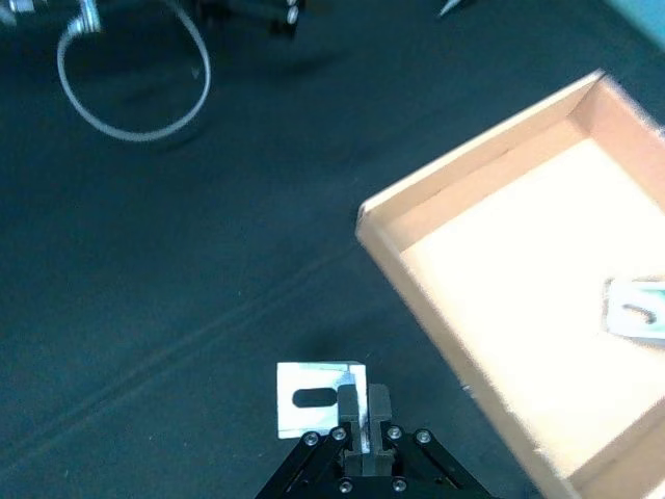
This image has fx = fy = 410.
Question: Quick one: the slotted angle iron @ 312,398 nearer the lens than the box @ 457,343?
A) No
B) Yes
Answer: B

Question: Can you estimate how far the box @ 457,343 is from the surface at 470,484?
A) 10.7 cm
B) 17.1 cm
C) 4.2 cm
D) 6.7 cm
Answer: A

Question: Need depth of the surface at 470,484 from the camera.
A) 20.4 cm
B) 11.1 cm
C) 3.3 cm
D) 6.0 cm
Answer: B

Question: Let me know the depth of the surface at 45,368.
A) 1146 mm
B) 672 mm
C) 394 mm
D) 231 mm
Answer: D

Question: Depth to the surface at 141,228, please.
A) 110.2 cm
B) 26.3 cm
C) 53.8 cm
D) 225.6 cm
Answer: B

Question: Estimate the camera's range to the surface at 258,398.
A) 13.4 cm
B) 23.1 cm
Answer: B

